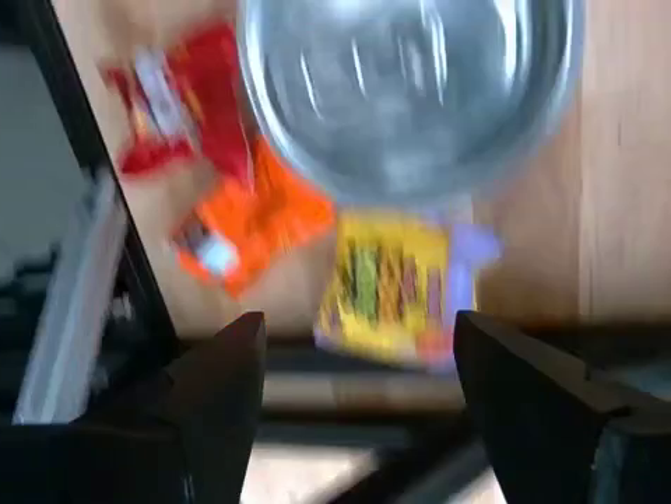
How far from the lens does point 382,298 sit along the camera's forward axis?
21.3 cm

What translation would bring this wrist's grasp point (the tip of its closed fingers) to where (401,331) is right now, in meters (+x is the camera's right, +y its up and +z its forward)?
(0.024, -0.019, 0.106)

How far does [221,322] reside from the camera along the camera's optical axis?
0.273 meters

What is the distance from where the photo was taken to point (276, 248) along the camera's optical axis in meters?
0.227

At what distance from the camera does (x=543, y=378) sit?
7.2 centimetres

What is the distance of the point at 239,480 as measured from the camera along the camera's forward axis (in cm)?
8.6

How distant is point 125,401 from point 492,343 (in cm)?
6.5

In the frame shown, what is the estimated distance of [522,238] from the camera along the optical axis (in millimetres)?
209

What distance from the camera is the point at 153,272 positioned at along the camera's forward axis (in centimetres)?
27.0

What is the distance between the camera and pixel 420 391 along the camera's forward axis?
0.844 feet

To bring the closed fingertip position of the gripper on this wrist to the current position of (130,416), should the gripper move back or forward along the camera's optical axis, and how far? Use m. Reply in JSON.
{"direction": "back", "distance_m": 0.051}

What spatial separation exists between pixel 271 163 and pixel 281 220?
0.028 metres

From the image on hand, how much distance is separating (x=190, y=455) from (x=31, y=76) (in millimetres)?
254

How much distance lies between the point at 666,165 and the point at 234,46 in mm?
187

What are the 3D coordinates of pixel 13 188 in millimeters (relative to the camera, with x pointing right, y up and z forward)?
(-198, 39, 271)

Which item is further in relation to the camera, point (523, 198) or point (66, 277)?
point (66, 277)

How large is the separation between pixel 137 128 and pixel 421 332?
6.07 inches

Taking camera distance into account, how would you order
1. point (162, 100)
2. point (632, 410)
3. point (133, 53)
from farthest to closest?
point (133, 53), point (162, 100), point (632, 410)

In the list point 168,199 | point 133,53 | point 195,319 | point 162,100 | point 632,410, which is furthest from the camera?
point 195,319

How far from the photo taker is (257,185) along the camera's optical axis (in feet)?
0.713

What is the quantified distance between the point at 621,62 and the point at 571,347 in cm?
12.0

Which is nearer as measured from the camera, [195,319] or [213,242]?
[213,242]

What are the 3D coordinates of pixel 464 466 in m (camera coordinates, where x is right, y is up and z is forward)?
(0.047, -0.078, 0.166)

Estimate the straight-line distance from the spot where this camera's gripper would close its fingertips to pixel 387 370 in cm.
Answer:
13.4

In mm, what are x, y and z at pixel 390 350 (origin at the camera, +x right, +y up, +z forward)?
(27, -48, 221)

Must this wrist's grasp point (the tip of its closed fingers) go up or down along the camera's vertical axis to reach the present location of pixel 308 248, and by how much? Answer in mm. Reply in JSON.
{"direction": "up", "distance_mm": 20}

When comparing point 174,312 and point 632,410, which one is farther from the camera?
point 174,312
